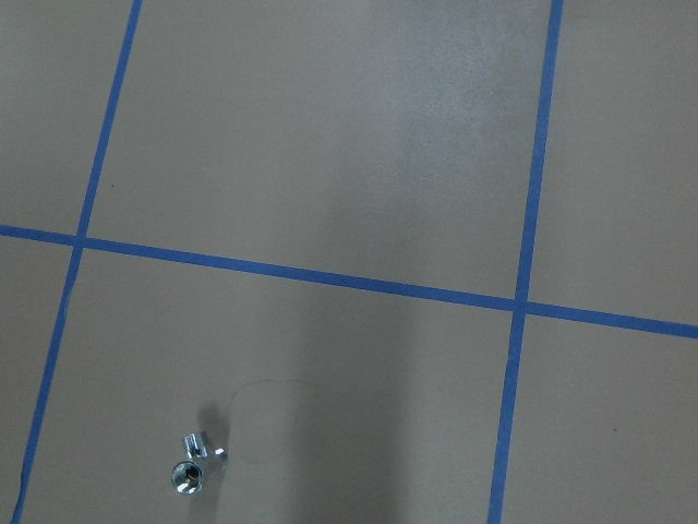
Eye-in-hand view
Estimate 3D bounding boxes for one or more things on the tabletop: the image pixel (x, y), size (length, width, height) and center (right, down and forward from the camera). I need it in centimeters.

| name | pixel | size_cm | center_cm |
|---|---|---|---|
| silver metal screw | [189, 476] | [3.7, 3.5, 5.7] | [-11.7, 15.5, 40.0] |

